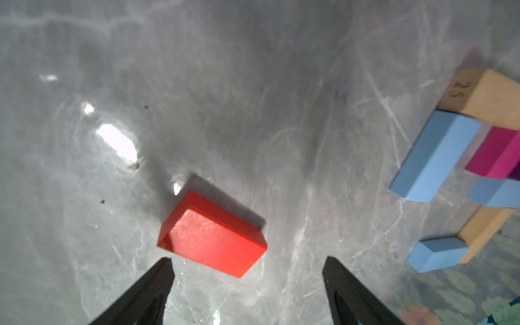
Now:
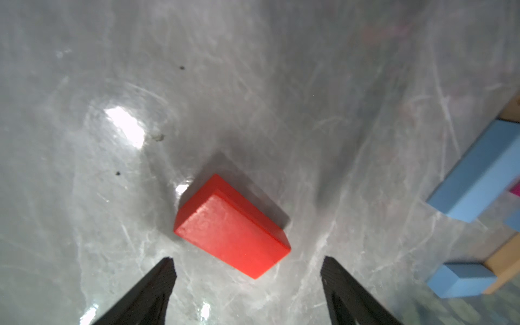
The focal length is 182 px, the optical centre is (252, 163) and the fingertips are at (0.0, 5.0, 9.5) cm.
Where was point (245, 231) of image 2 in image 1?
[222, 237]
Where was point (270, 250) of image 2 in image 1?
[248, 251]
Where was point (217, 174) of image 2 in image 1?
[192, 190]
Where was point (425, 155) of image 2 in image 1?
[378, 148]
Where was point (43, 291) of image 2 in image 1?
[47, 315]
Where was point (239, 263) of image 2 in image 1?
[222, 266]
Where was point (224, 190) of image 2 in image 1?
[199, 203]
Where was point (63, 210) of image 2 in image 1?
[57, 240]
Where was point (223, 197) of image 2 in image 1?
[197, 210]
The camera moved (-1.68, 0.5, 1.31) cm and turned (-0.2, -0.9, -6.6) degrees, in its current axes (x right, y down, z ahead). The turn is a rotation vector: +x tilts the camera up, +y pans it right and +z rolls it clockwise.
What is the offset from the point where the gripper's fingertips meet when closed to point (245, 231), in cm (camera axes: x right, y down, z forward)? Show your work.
Match in image 1: (222, 237)
Lens distortion: small
With the camera's turn undone = (222, 237) rotated by (0.2, 0.9, 6.6) degrees = (217, 232)
Disparity in x = 217 - 245 = -28 px
Pixels from centre = 217 - 252 = -35 px
Depth = (focal length * move right - pixels from centre * move ahead) / disparity = (182 * (-1.68) - (-35) * 1.31) / (-28) = (-305.76 - (-45.85)) / (-28) = -259.91 / (-28) = 9.3 cm
Right of the camera ~ -0.3 cm
Down from the camera ~ 3.2 cm
Offset = (right, down, depth) - fingertips = (-0.3, 3.2, 9.3) - (0.0, 5.0, 9.5) = (-0.3, -1.8, -0.2) cm
Between the fingers? maybe
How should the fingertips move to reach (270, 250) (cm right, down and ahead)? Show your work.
Match in image 1: (248, 251)
Lens distortion: small
With the camera's turn undone = (248, 251) rotated by (0.2, 0.9, 6.6) degrees = (241, 249)
Disparity in x = 241 - 270 = -29 px
Pixels from centre = 241 - 252 = -11 px
Depth = (focal length * move right - pixels from centre * move ahead) / disparity = (182 * (-1.68) - (-11) * 1.31) / (-29) = (-305.76 - (-14.41)) / (-29) = -291.35 / (-29) = 10.0 cm
Right of the camera ~ 1.0 cm
Down from the camera ~ 4.6 cm
Offset = (right, down, depth) - fingertips = (1.0, 4.6, 10.0) - (0.0, 5.0, 9.5) = (1.0, -0.4, 0.5) cm
Between the fingers? maybe
